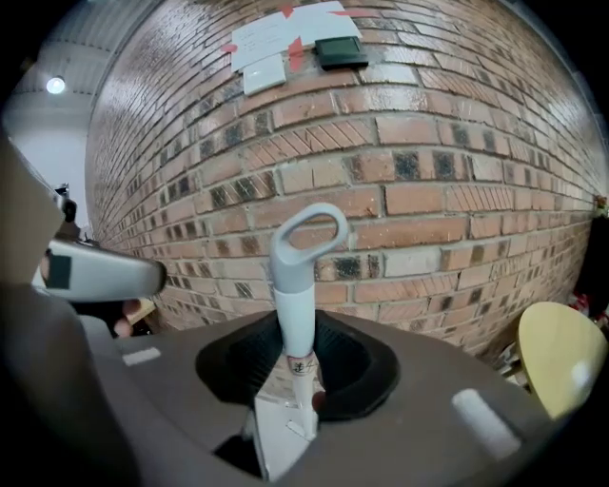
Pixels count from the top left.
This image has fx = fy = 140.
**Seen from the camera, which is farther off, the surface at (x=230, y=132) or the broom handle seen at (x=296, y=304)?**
The surface at (x=230, y=132).

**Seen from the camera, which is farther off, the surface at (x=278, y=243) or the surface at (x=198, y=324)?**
The surface at (x=198, y=324).

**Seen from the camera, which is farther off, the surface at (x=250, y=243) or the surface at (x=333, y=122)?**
The surface at (x=250, y=243).

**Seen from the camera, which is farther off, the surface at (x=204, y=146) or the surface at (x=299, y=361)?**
The surface at (x=204, y=146).

